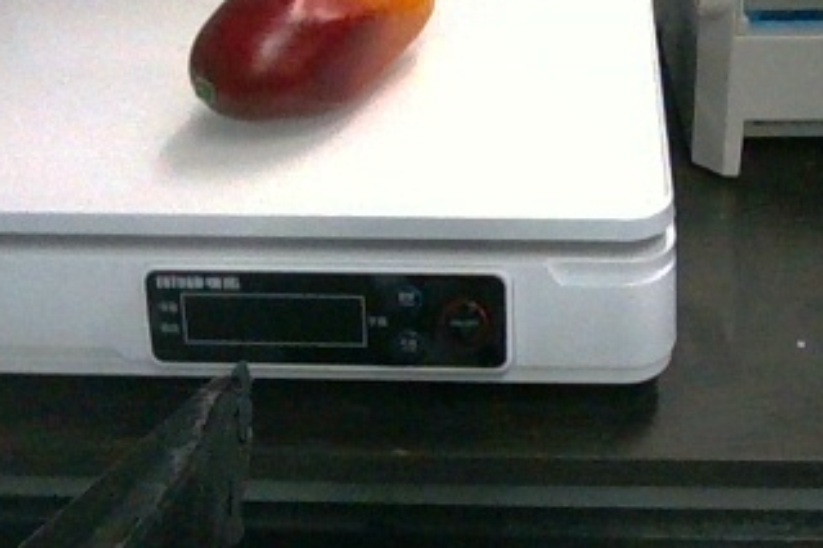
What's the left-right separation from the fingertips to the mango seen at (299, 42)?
Should be 4.5 in to the left.
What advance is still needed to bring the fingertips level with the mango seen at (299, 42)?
Around 11.4 in forward.
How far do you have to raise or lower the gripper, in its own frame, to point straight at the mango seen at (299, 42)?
Move the gripper 3.4 in down.
